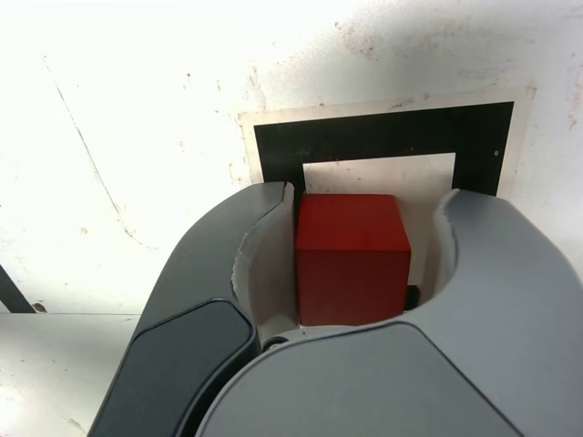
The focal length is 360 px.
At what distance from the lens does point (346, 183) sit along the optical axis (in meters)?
0.153

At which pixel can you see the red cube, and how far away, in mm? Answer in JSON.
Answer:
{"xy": [351, 255], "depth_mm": 122}

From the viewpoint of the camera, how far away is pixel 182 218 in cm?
17.4

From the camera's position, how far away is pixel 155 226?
179mm

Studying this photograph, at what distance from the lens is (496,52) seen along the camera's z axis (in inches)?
4.73

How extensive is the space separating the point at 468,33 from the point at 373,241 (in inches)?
3.03

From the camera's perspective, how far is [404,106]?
13.3cm

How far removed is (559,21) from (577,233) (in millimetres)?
88

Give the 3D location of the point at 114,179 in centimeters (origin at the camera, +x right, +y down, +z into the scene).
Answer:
(-8.2, -1.9, 16.7)

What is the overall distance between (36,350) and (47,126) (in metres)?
0.184

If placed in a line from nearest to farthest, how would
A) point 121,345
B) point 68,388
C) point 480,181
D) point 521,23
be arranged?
1. point 521,23
2. point 480,181
3. point 121,345
4. point 68,388

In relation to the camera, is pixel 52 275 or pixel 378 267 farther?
pixel 52 275

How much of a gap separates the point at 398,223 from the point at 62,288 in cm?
20.0

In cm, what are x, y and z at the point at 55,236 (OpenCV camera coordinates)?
(-12.7, 0.9, 19.2)

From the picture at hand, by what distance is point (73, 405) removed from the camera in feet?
0.963

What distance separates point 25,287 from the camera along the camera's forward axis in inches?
8.60

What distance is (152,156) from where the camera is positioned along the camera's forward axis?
15.8 cm

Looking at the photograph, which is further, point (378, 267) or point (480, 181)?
point (480, 181)
